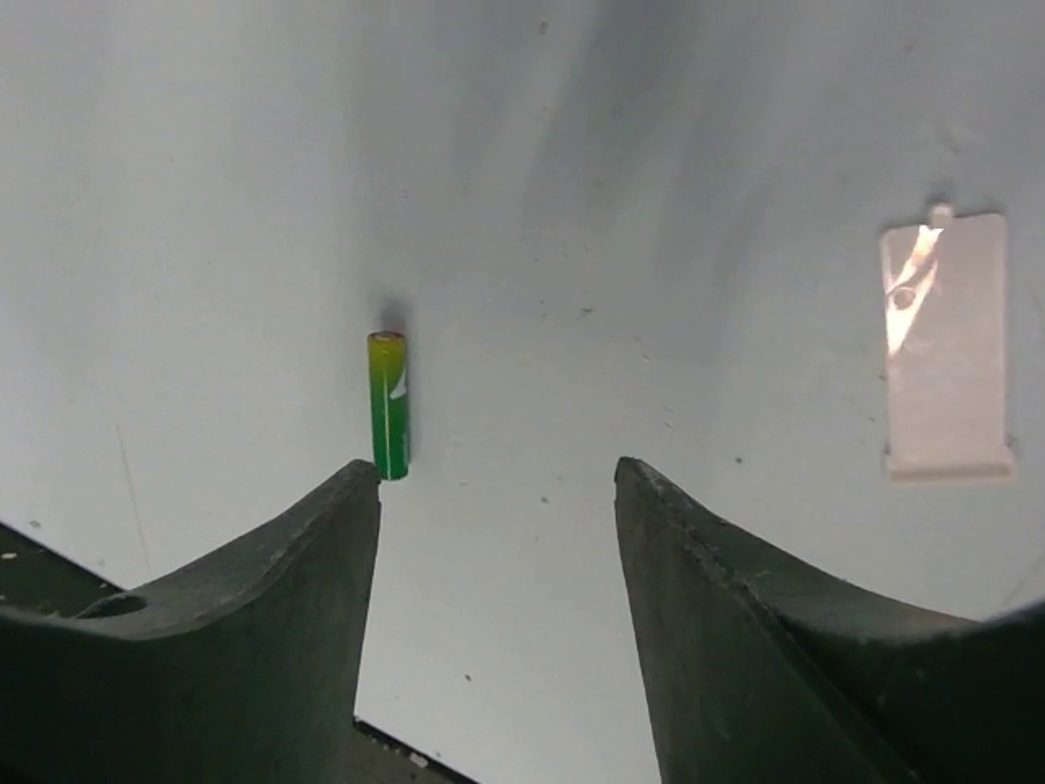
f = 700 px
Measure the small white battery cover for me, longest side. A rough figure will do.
Best guess, 6 cm.
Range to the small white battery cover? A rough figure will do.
It's roughly 16 cm from the lens.
